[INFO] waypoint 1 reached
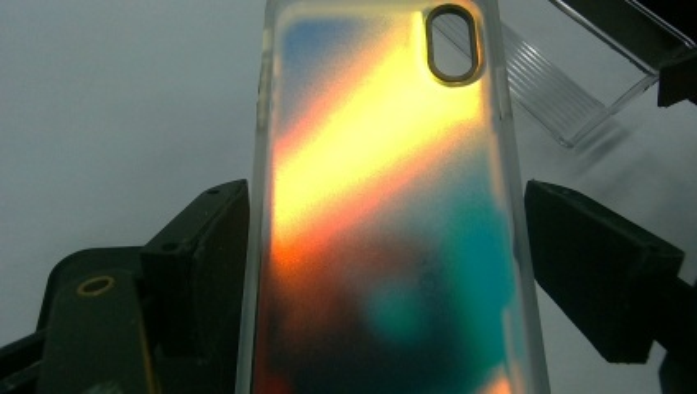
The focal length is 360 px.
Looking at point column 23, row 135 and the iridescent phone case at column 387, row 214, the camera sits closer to the iridescent phone case at column 387, row 214.
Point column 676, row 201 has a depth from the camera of 28 cm.
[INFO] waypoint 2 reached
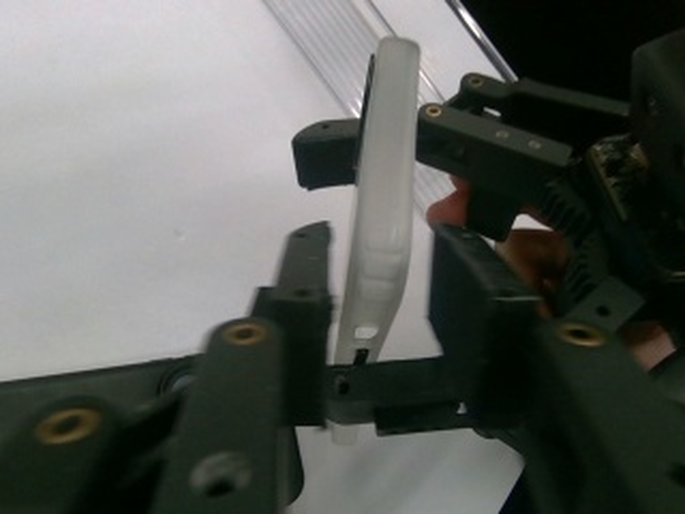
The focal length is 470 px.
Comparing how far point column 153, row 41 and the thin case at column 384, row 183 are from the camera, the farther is point column 153, row 41.
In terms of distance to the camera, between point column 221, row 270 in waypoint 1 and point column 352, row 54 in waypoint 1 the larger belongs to point column 352, row 54 in waypoint 1.
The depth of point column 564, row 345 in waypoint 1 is 18 cm.
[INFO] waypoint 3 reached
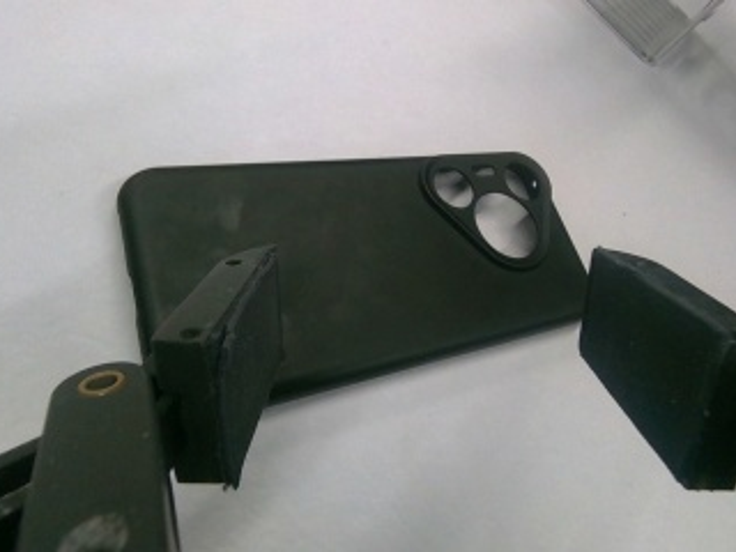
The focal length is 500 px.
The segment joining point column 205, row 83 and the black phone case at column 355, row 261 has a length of 9 cm.
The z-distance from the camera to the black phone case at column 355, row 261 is 16 cm.
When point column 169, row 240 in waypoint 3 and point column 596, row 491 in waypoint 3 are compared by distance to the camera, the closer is point column 169, row 240 in waypoint 3.
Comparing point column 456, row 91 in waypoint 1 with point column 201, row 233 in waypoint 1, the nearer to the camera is point column 201, row 233 in waypoint 1.
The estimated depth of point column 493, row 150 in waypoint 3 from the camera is 23 cm.
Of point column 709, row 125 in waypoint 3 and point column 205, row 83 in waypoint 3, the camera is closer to point column 205, row 83 in waypoint 3.
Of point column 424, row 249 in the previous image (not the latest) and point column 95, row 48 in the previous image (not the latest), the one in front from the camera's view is point column 95, row 48 in the previous image (not the latest).
